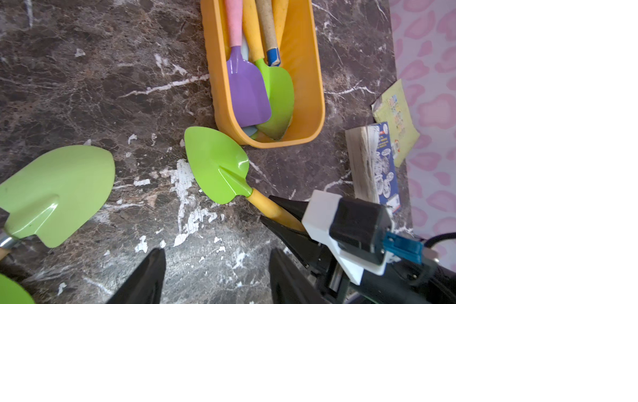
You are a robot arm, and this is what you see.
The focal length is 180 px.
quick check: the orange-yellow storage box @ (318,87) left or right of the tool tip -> Hmm, right.
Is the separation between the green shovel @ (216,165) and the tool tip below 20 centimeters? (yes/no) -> Yes.
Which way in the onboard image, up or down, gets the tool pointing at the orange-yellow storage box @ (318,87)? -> Up, as the camera sees it.
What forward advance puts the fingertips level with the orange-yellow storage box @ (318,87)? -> About 21.6 centimeters.
